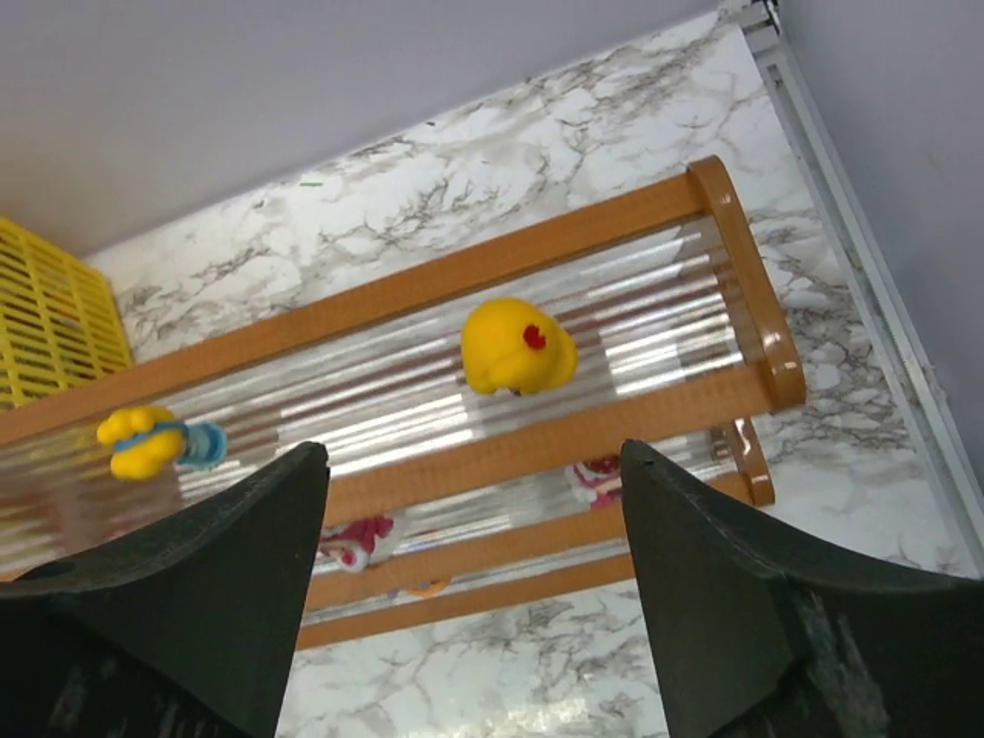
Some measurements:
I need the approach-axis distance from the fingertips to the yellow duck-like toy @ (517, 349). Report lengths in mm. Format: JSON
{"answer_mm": 56}
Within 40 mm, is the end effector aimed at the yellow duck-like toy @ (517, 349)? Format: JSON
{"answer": true}
